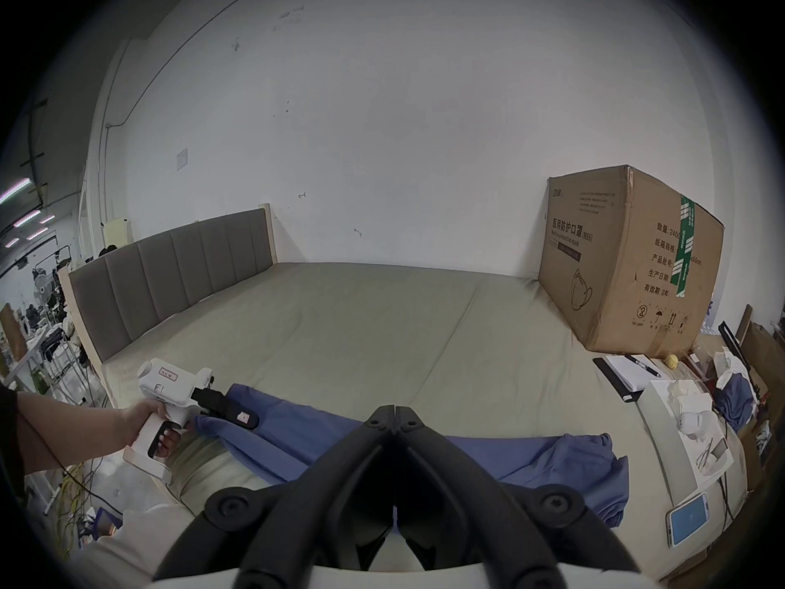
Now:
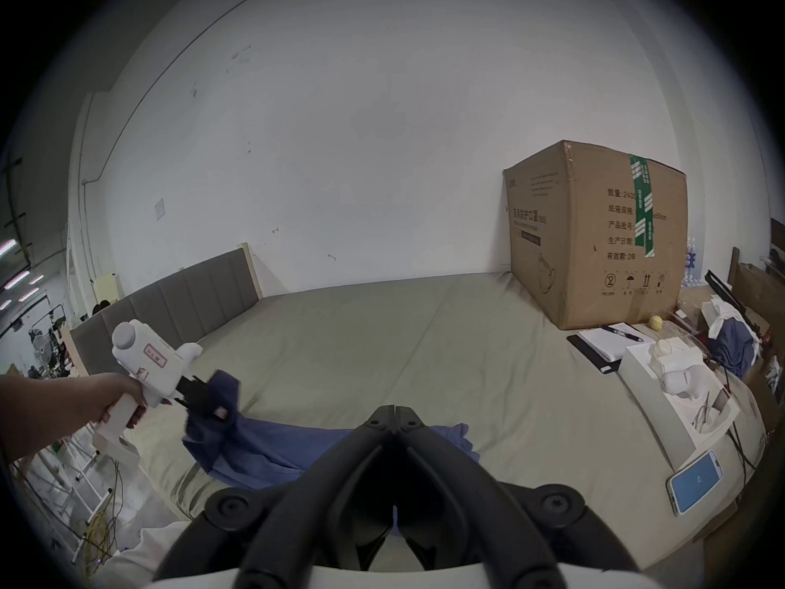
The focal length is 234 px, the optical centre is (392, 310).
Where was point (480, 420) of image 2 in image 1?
[514, 432]
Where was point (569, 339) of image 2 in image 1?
[594, 360]
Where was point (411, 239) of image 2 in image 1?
[444, 228]
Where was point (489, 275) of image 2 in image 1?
[517, 280]
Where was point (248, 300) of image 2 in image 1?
[262, 263]
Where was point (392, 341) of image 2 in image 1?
[420, 333]
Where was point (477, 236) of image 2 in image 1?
[511, 239]
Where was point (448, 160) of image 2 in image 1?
[496, 156]
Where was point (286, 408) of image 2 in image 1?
[300, 390]
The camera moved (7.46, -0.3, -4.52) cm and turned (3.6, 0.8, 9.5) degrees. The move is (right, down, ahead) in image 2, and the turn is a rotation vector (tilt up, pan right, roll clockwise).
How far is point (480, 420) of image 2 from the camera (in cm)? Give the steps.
Same point in image 1: (514, 432)
Lens distortion: too large to triangulate
Depth ~ 35.1 cm
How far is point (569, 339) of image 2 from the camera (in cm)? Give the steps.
Same point in image 1: (594, 360)
Lens distortion: too large to triangulate
Depth ~ 49.1 cm
